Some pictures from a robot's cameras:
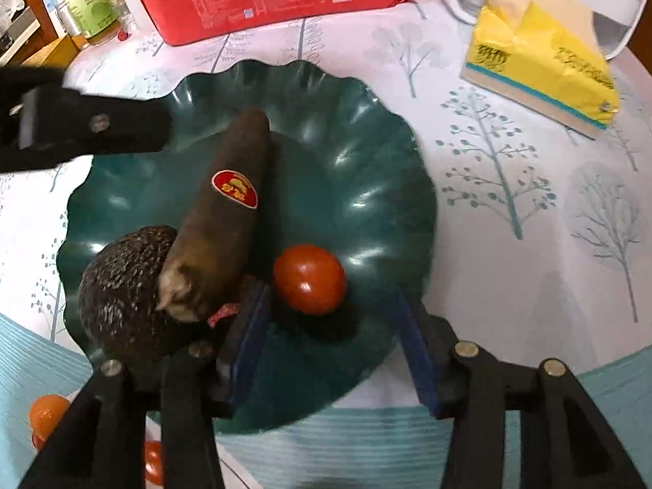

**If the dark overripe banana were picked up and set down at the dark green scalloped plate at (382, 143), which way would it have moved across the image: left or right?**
Right.

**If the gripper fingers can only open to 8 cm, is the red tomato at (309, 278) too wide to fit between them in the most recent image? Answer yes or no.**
No.

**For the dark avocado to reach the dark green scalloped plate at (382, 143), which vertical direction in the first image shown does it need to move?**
Up.

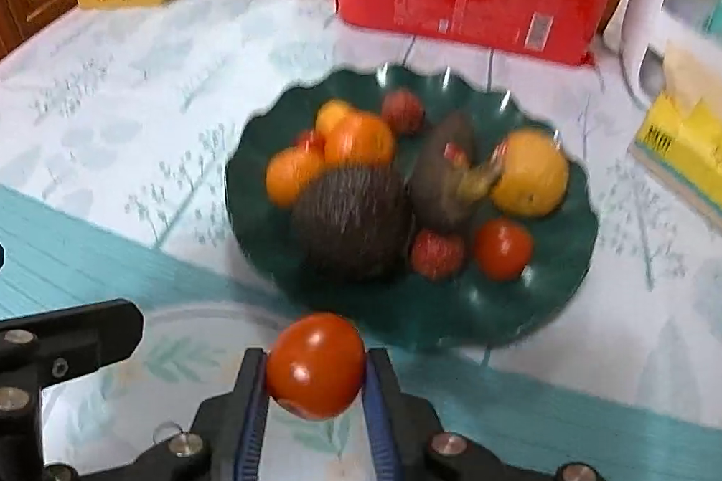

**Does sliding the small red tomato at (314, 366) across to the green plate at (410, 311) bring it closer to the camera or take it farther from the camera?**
Farther.

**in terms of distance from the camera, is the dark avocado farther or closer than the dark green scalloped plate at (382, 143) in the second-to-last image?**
Closer.

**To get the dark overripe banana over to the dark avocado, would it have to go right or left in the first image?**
Left.

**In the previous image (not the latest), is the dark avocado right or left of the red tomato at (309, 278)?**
Left.

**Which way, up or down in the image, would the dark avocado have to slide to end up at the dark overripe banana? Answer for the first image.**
Up.

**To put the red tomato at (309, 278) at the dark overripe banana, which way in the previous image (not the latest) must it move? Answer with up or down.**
Up.

